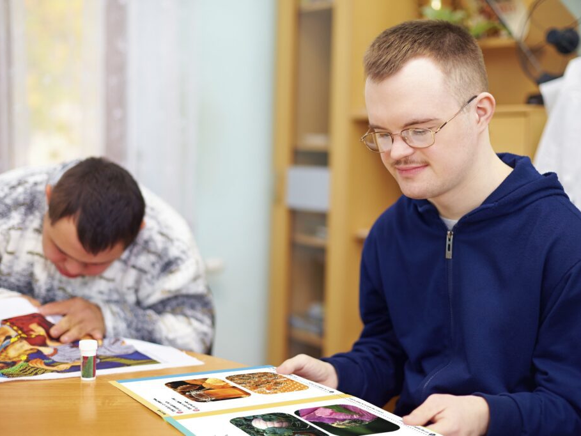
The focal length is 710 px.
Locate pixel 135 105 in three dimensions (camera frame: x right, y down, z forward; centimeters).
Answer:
(-62, -45, 287)

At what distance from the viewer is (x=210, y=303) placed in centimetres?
176

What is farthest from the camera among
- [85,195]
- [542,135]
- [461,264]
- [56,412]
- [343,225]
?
[343,225]

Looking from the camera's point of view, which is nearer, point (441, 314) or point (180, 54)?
point (441, 314)

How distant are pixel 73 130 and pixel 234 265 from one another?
3.26ft

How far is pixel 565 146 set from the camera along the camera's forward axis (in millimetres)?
1860

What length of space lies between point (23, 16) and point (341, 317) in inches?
66.0

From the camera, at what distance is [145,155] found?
2.93m

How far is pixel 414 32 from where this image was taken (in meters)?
1.25

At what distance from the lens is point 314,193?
312cm

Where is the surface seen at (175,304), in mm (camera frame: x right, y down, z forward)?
(-276, 208, 1713)

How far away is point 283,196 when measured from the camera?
3.30 meters

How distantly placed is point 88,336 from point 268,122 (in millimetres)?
2069

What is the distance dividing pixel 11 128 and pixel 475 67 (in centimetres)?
184

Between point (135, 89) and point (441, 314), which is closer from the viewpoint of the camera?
point (441, 314)

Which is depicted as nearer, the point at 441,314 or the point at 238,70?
the point at 441,314

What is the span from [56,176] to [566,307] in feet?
4.00

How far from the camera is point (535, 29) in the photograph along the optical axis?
2.19 m

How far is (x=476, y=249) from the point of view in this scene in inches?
48.6

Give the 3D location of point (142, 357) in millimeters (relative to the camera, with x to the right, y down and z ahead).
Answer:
(-284, 267, 1370)

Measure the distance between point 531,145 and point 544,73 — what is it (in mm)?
228

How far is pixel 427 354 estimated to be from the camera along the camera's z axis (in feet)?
4.30

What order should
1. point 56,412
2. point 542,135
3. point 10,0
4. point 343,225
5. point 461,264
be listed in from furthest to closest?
point 343,225, point 10,0, point 542,135, point 461,264, point 56,412
